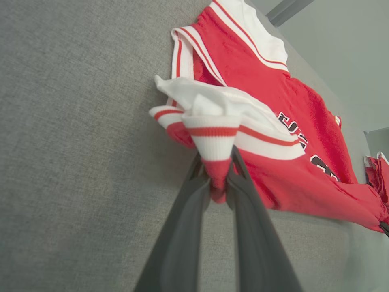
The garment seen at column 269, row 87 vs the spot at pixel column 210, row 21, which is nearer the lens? spot at pixel column 210, row 21
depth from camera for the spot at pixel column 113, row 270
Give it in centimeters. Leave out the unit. 14.5
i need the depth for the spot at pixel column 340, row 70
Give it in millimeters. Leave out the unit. 758
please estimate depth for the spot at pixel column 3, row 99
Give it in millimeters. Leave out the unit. 123
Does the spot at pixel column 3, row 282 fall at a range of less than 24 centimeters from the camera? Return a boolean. true
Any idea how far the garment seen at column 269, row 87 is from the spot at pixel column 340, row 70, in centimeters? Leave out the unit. 75.5
